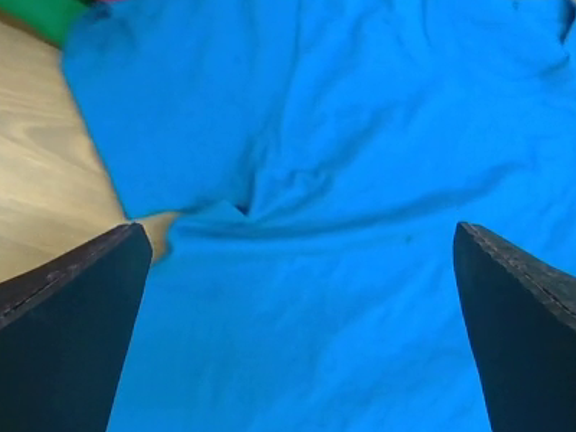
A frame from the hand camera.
The surface at (301, 48) and the surface at (559, 153): which of them is farther from the lens?
The surface at (559, 153).

Looking at this photo, what's the depth of the surface at (180, 236)?
13.8 inches.

Need depth of the surface at (173, 32) from the camera.
13.9 inches.

